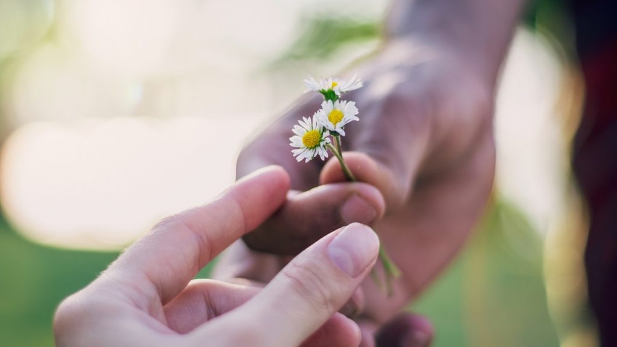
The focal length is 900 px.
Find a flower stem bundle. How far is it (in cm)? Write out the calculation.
Pixel: (330, 140)
Endpoints: (311, 77), (389, 294)
Apparent span = √((389 - 311)² + (294 - 77)²) = 231 px
True span ≈ 8.4 cm
Distance = focal length · true span / apparent span = 900 · 8.4 / 231 = 32.7 cm
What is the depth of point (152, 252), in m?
0.317
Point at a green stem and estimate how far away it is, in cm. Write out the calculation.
Pixel: (382, 253)
Endpoints: (333, 137), (392, 293)
Apparent span = √((392 - 333)² + (293 - 137)²) = 167 px
True span ≈ 7.1 cm
Distance = focal length · true span / apparent span = 900 · 7.1 / 167 = 38.3 cm
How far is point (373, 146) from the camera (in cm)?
37.4
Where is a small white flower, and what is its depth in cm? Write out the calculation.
Pixel: (334, 84)
Endpoints: (305, 83), (363, 84)
Apparent span = √((363 - 305)² + (84 - 83)²) = 58 px
True span ≈ 2.1 cm
Distance = focal length · true span / apparent span = 900 · 2.1 / 58 = 32.6 cm
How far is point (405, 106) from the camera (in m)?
0.396
